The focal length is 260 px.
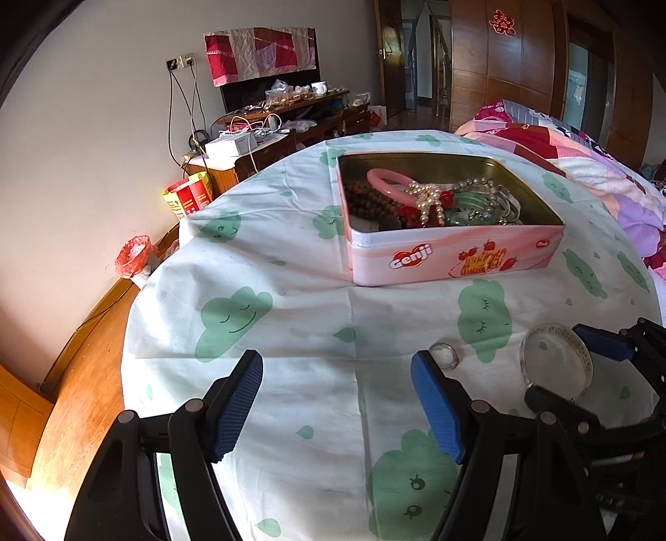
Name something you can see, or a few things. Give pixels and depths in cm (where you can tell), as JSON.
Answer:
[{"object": "cluttered cabinet", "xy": [271, 129], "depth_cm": 110.2}, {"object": "ring", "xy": [444, 356]}, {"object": "round table", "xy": [291, 300], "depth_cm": 16.9}, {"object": "bangle", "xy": [550, 330]}, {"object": "quilted bed", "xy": [583, 167]}]

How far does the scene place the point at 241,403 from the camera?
0.087m

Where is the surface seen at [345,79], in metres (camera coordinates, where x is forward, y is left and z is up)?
(1.827, -0.090, 1.950)

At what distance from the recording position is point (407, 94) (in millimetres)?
3150

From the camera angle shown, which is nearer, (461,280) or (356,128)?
(461,280)

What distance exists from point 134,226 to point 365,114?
72.01 inches

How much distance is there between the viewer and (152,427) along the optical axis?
62 millimetres

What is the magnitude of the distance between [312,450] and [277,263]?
0.138 metres

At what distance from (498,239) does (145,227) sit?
4.968 feet

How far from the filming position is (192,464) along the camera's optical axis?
4.7 cm

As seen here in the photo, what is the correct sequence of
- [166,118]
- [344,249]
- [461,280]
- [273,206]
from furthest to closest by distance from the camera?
[166,118] → [273,206] → [344,249] → [461,280]

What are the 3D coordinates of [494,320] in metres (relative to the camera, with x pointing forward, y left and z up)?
(0.153, -0.110, -0.023)

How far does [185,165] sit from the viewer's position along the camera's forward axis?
1.118 m

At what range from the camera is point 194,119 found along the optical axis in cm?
102.5

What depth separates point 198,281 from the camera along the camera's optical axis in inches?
7.09

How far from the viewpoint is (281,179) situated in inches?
11.71

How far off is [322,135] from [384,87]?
5.853ft
